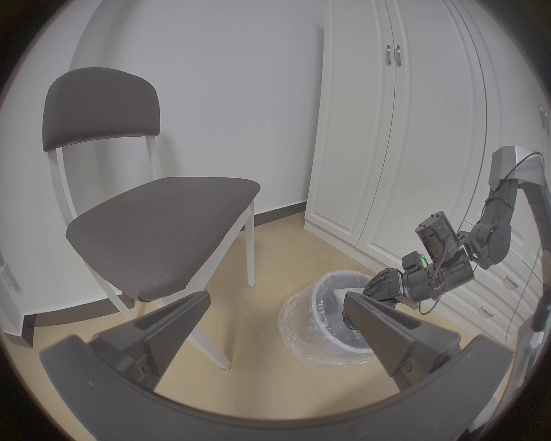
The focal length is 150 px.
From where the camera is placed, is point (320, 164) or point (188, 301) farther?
point (320, 164)

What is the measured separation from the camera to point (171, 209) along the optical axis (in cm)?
21.8

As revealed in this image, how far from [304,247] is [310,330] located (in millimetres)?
623

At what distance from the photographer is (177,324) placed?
5.5cm

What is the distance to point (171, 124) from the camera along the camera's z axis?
0.48m

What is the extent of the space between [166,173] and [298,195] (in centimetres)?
92.0

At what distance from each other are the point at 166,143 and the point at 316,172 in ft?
2.60

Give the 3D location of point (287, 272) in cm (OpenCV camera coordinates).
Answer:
(6.0, 24.7, 68.8)

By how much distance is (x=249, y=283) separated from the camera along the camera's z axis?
0.59 metres

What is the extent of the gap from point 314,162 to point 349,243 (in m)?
0.51

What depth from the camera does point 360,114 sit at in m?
0.54

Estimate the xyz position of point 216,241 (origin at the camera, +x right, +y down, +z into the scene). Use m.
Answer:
(-0.073, 0.025, 0.175)

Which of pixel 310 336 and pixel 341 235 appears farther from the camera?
pixel 341 235

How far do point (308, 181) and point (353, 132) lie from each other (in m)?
0.60

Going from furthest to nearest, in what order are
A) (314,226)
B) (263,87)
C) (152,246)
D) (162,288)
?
(314,226) → (263,87) → (152,246) → (162,288)

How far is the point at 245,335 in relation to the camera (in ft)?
1.36

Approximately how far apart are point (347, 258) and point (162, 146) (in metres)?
1.10

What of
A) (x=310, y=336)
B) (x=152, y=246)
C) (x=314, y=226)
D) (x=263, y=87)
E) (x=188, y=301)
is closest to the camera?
(x=188, y=301)

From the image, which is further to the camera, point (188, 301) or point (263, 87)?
point (263, 87)

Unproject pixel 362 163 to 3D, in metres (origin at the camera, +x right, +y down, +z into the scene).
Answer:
(0.414, -0.274, 0.612)

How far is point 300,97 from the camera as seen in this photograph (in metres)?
0.78

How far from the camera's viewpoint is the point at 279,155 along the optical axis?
2.963 ft

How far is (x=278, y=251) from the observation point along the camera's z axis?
32.43 inches
